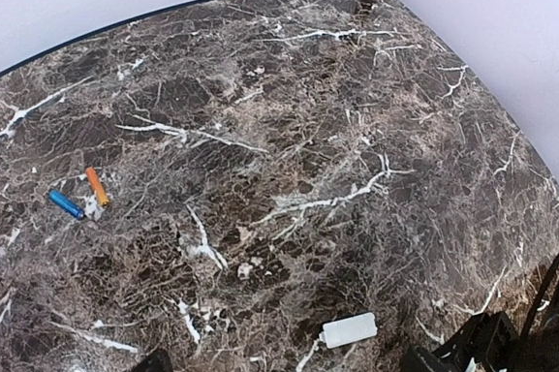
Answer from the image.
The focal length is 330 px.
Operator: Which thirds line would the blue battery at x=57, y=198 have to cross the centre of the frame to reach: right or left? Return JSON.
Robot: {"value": "right"}
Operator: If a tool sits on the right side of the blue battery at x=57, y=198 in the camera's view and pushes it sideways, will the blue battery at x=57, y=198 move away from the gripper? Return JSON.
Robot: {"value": "yes"}
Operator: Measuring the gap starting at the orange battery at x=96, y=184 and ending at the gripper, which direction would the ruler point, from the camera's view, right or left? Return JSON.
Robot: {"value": "right"}
